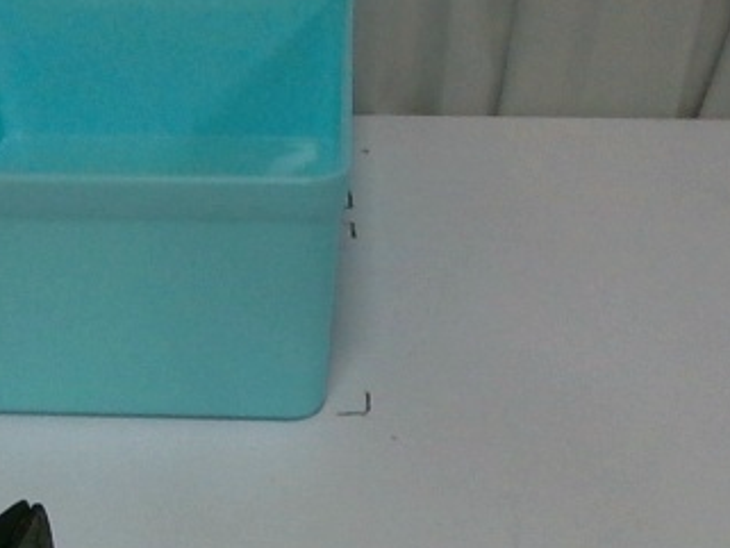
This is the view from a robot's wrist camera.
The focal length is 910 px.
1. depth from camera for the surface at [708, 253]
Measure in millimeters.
527 mm.
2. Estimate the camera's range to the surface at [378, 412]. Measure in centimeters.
37.6 cm.
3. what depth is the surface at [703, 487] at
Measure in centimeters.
34.6 cm.
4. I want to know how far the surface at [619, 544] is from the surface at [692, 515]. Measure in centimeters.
3.5 cm.
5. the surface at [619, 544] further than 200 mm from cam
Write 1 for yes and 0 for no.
1
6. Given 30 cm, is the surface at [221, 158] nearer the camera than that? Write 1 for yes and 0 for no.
0
